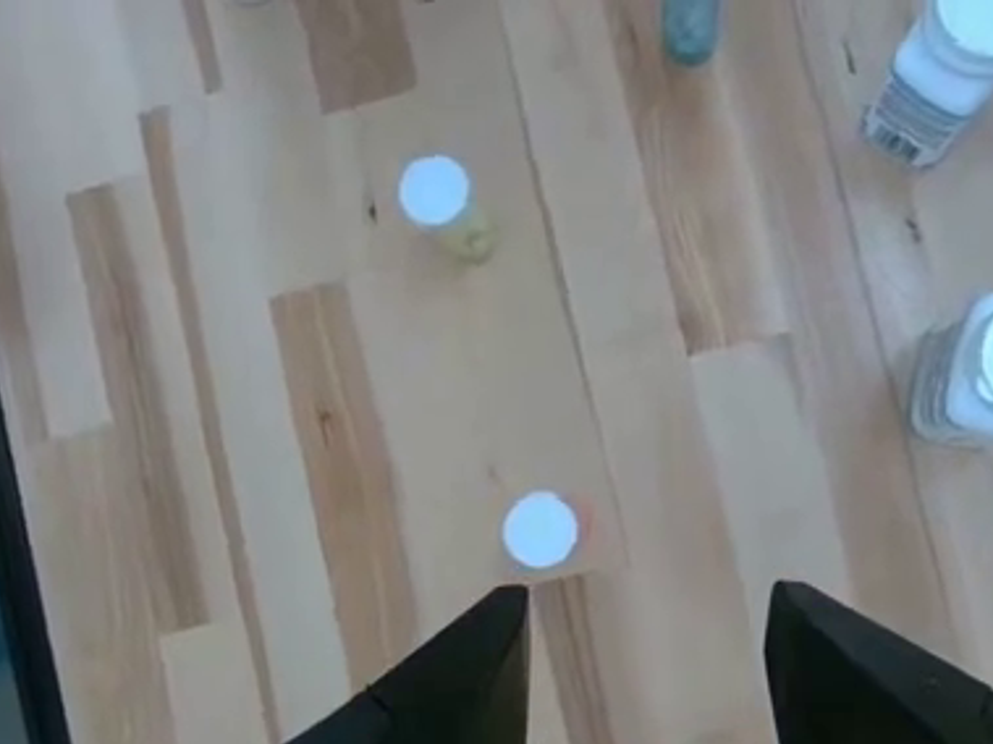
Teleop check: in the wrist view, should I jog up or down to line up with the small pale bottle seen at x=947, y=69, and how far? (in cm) Up 8.6 centimeters.
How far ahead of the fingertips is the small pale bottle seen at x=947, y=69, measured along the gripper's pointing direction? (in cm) 21.9 centimeters.
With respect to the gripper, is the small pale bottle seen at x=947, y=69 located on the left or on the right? Right.
